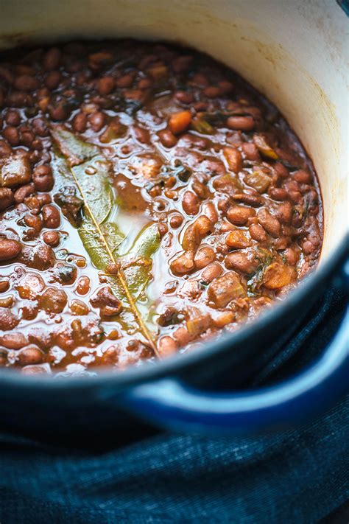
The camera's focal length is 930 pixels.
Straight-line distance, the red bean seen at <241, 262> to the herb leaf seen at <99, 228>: 6.9 centimeters.
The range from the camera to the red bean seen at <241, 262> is 42.0 centimeters.
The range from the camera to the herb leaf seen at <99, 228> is 43.5 centimeters.
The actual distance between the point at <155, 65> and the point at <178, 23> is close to 2.4 centimeters.
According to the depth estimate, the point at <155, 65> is 48.4 centimeters from the camera.
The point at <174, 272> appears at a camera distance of 42.1 centimeters.
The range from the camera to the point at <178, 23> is 48.1 centimeters.
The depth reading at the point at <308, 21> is 43.4 centimeters.
